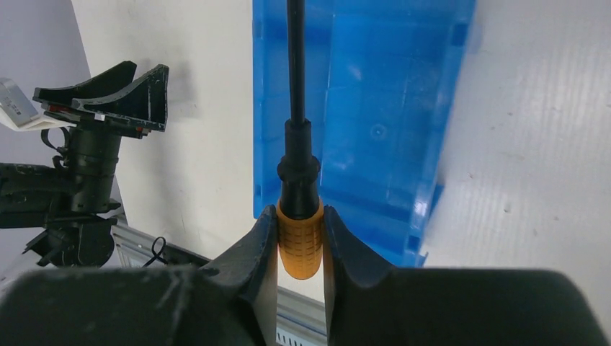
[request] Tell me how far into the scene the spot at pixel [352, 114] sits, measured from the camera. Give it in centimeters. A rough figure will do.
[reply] 33 centimeters
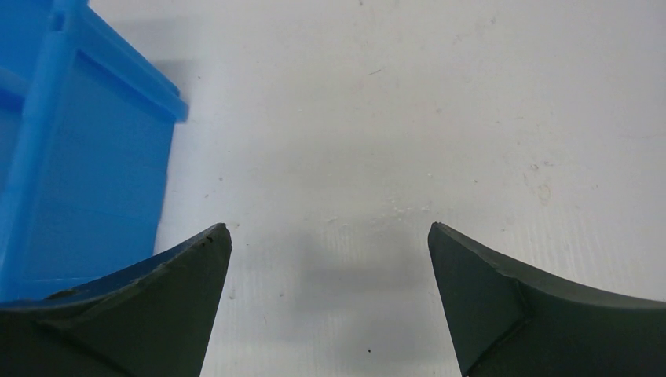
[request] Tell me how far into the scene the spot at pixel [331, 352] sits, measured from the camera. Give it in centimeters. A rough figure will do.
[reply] 22 centimeters
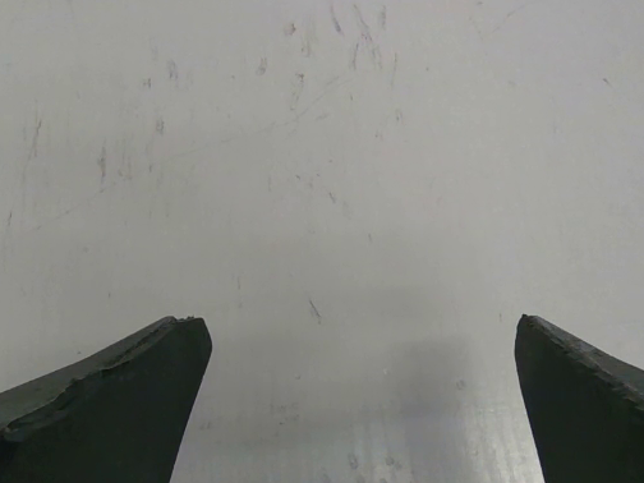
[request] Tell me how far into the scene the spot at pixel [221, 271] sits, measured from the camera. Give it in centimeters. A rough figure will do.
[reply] 22 centimeters
